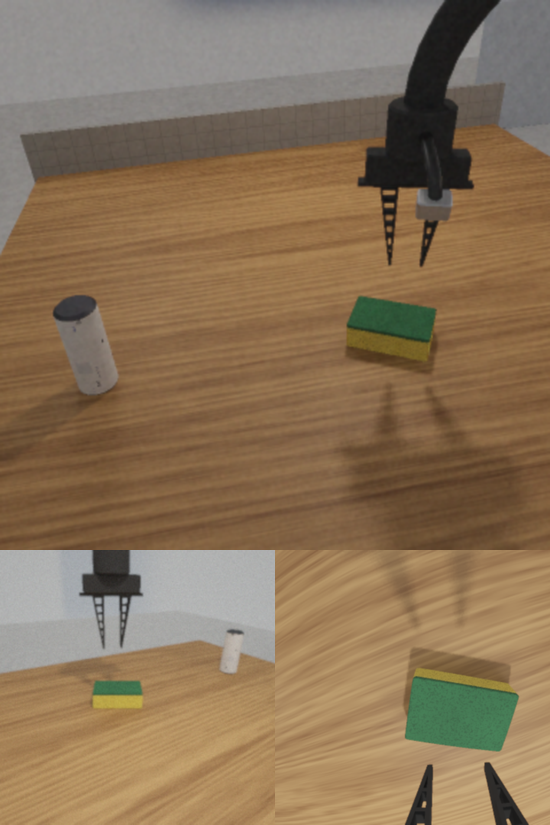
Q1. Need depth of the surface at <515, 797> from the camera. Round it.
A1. The z-distance from the camera to the surface at <515, 797> is 33cm.

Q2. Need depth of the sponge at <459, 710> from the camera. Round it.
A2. The z-distance from the camera to the sponge at <459, 710> is 24cm.

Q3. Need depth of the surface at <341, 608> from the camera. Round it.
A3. The z-distance from the camera to the surface at <341, 608> is 25cm.

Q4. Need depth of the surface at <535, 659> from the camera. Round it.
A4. The z-distance from the camera to the surface at <535, 659> is 25cm.

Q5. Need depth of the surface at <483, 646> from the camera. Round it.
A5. The z-distance from the camera to the surface at <483, 646> is 25cm.

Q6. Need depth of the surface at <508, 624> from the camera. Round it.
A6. The z-distance from the camera to the surface at <508, 624> is 24cm.

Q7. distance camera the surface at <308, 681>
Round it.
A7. The distance between the lens and the surface at <308, 681> is 29cm.

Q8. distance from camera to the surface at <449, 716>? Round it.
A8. Looking through the camera, the surface at <449, 716> is about 24cm away.

